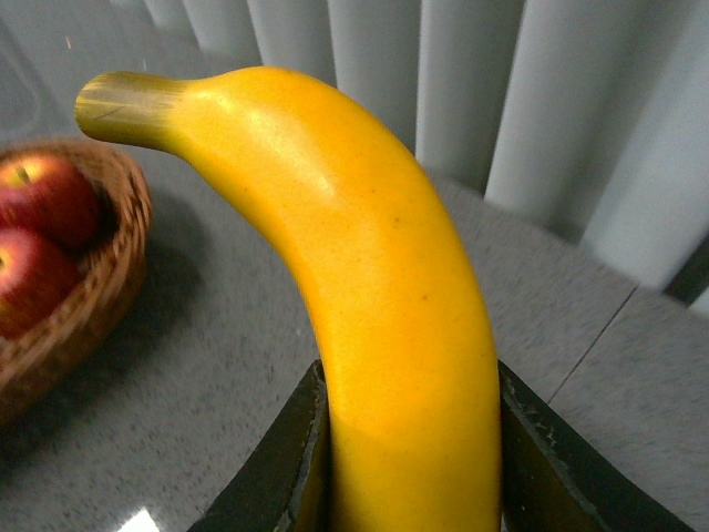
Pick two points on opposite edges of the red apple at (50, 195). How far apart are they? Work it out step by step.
True span ≈ 6.4 cm
Endpoints: (50, 154), (50, 238)
Span in pixels = 238 - 154 = 84 px
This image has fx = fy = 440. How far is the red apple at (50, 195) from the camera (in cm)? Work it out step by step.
Depth = focal length × true span / span in pixels = 440 × 6.4 / 84 = 33.5 cm
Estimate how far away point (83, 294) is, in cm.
27.6
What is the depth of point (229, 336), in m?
0.301
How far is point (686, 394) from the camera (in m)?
0.255
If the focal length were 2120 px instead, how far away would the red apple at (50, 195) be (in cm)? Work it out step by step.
Depth = focal length × true span / span in pixels = 2120 × 6.4 / 84 = 161.5 cm
